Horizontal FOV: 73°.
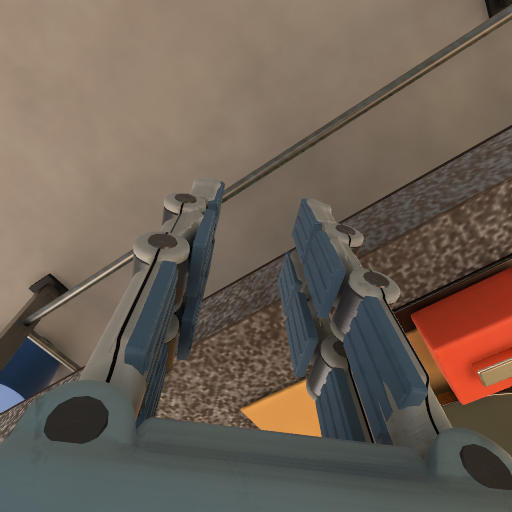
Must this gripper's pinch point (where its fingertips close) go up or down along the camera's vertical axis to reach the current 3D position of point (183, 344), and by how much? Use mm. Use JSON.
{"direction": "down", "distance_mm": 30}

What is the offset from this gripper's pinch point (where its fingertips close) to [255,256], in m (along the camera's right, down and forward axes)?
(-0.001, 0.001, 0.935)

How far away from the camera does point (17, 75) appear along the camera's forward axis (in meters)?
0.82

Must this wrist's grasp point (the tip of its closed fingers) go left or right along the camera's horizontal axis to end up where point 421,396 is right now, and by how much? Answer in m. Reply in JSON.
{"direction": "right", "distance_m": 0.034}

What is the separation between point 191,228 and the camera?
0.11 metres

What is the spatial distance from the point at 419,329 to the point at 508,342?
4.6 cm

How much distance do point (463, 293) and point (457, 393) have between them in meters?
0.06

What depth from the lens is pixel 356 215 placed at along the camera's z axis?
251mm

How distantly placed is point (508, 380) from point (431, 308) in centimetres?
6.2

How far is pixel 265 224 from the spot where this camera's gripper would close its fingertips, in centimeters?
88.8

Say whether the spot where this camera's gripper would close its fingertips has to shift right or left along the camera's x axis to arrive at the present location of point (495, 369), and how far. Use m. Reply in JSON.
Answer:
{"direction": "right", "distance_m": 0.138}

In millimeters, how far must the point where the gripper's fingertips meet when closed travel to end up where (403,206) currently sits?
128

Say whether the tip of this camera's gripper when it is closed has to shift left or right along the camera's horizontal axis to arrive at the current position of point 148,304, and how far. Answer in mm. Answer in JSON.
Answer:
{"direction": "left", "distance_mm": 21}

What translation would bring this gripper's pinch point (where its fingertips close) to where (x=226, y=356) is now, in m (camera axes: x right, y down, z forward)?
(-0.020, 0.071, 0.099)

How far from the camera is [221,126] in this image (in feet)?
2.92

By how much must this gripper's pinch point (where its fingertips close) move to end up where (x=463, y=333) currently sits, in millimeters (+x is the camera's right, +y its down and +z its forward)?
(119, 44, 49)

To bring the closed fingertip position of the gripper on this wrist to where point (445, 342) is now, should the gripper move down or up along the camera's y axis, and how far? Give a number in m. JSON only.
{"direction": "down", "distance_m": 0.049}

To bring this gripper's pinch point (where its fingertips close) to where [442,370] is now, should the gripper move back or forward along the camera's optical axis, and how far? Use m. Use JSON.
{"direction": "forward", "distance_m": 0.071}

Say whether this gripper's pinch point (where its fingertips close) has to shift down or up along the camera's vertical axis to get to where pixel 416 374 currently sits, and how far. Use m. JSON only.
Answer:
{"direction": "down", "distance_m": 0.024}

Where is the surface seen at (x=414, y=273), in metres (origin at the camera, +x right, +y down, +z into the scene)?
(0.100, 0.011, 0.219)
